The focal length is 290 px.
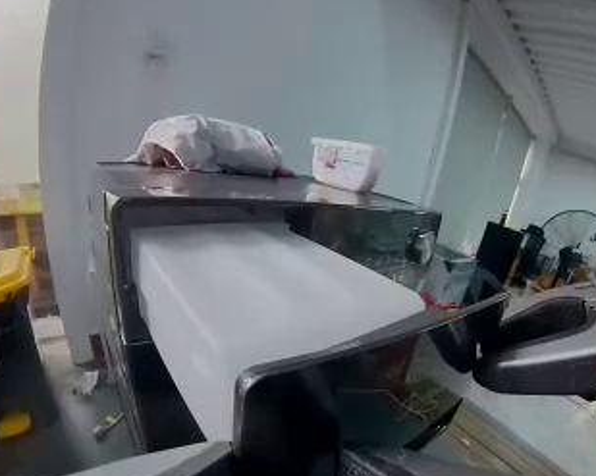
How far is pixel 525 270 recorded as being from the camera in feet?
14.169

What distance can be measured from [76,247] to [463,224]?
3.496 metres

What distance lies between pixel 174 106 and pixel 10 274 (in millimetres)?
766

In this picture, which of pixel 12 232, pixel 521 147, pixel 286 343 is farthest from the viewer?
pixel 521 147

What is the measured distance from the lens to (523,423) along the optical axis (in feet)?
4.221

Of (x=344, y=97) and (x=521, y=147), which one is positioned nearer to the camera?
(x=344, y=97)

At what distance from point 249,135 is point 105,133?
641mm

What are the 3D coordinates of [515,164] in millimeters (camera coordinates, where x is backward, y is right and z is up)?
(-3934, 3279, 1231)

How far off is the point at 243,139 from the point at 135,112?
0.625 metres

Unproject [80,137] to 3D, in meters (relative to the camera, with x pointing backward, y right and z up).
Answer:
(-0.818, -0.703, 0.362)

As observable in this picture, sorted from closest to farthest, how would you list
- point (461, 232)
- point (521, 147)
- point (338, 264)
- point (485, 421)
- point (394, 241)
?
1. point (338, 264)
2. point (394, 241)
3. point (485, 421)
4. point (461, 232)
5. point (521, 147)

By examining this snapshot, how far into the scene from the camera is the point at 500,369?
15.3cm

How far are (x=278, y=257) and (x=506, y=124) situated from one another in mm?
4366

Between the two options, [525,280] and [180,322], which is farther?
[525,280]

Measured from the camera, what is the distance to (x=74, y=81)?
2.493 ft

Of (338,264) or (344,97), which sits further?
(344,97)

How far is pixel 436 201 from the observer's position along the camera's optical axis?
2524 millimetres

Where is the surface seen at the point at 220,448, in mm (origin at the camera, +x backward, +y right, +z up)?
(-75, -24, -66)

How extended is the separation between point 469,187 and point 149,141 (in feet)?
10.759

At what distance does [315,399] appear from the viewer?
85 mm

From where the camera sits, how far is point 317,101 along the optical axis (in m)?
1.367

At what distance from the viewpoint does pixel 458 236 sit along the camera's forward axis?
3.125m

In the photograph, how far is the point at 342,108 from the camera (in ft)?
4.844
